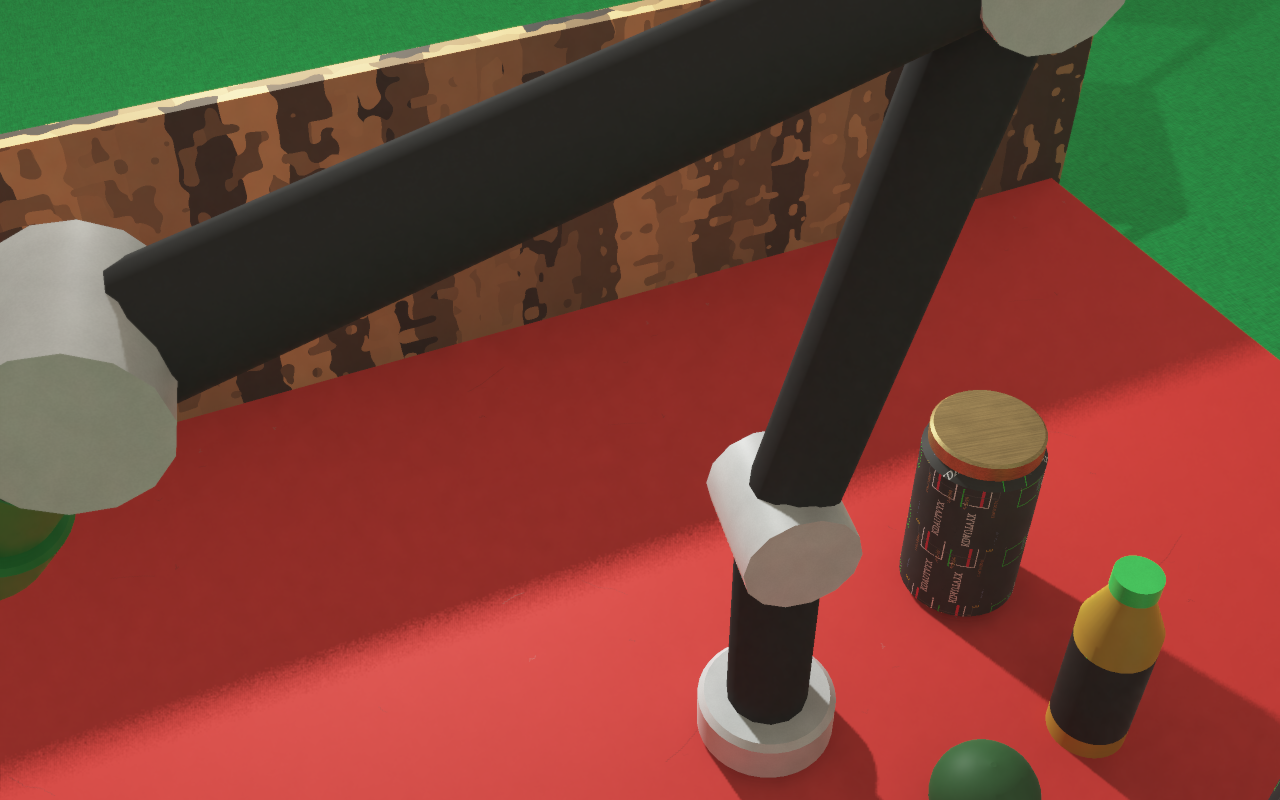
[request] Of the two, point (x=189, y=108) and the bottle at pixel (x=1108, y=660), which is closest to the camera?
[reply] Comparing point (x=189, y=108) with the bottle at pixel (x=1108, y=660), the nearer to the camera is the bottle at pixel (x=1108, y=660).
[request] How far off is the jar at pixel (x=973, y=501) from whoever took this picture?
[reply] The z-distance from the camera to the jar at pixel (x=973, y=501) is 88.0 centimetres.
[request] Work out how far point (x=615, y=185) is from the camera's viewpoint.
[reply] The camera is separated from point (x=615, y=185) by 49.7 centimetres.
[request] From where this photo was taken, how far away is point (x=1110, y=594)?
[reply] The depth at point (x=1110, y=594) is 80.5 centimetres.
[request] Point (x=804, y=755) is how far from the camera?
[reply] The z-distance from the camera to point (x=804, y=755) is 85.6 centimetres.
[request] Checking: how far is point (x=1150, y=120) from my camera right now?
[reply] The distance from the camera to point (x=1150, y=120) comes out to 315.0 centimetres.
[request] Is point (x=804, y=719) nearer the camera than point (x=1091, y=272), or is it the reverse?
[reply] Depth-wise, of point (x=804, y=719) and point (x=1091, y=272), the nearer is point (x=804, y=719).
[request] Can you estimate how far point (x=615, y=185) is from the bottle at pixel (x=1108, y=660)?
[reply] The 3D distance between the bottle at pixel (x=1108, y=660) and point (x=615, y=185) comes to 48.9 centimetres.
